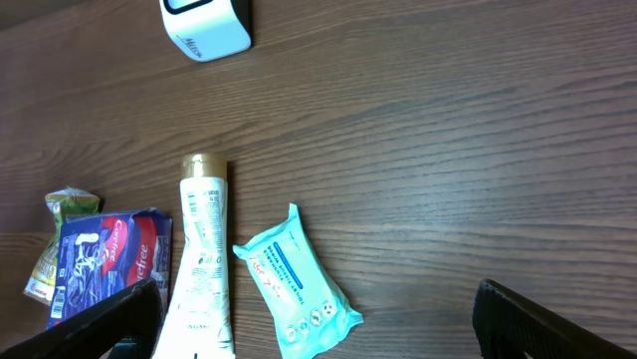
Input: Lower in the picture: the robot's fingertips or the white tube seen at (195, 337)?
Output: The white tube seen at (195, 337) is lower in the picture.
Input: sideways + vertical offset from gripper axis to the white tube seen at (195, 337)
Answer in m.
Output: To line the gripper up with the white tube seen at (195, 337) in its own frame, it should move 0.117 m left and 0.197 m down.
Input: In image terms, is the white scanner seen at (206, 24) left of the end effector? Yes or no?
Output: yes
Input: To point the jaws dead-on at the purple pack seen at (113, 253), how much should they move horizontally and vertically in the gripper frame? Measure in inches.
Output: The gripper should go 8.1 in left and 5.3 in down.
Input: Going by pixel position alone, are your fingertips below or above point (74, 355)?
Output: In the image, the fingertips are above point (74, 355).
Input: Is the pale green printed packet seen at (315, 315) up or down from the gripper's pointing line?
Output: Shift down.
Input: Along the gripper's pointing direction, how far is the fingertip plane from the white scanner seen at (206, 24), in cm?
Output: 31.9 cm more.
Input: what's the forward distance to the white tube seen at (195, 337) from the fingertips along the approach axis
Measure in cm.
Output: Approx. 14.5 cm.
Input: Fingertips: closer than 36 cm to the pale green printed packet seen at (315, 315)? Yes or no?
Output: yes
